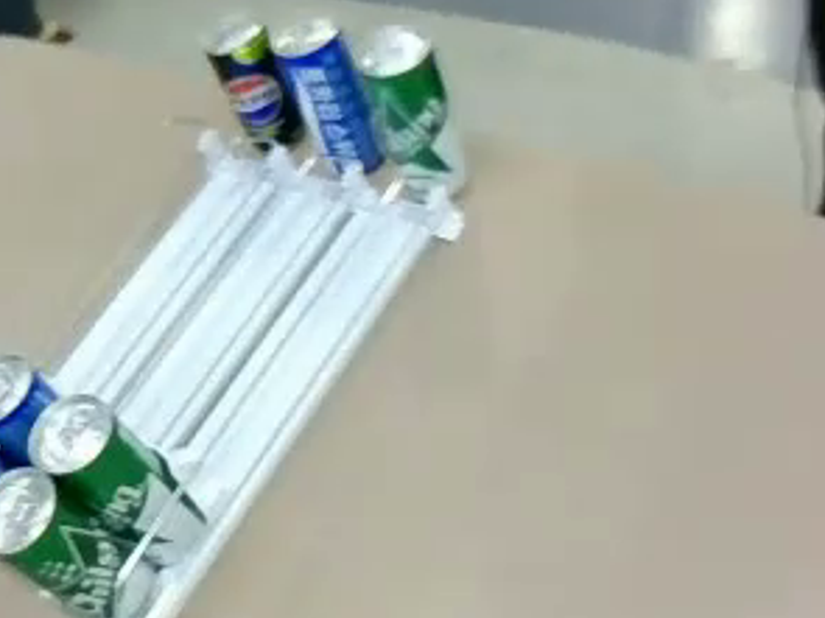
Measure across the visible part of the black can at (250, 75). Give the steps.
Real size ~ 10.7 cm
Opposite edges: (229, 20), (277, 142)
Size in the image = sqrt((277 - 229)**2 + (142 - 20)**2) = 131 px
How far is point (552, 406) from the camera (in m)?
0.621
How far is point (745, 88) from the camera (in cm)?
186.7
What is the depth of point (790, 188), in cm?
170.5
